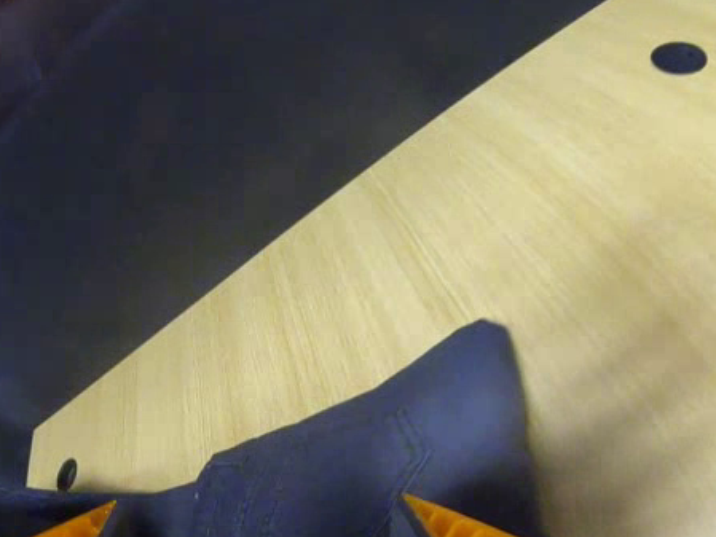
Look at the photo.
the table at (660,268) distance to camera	30.6 cm
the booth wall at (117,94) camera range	38.6 cm
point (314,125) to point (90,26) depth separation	17.3 cm
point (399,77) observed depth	50.2 cm
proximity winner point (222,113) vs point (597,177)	point (597,177)
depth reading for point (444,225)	45.9 cm
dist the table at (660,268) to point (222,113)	39.5 cm
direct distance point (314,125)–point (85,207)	25.2 cm
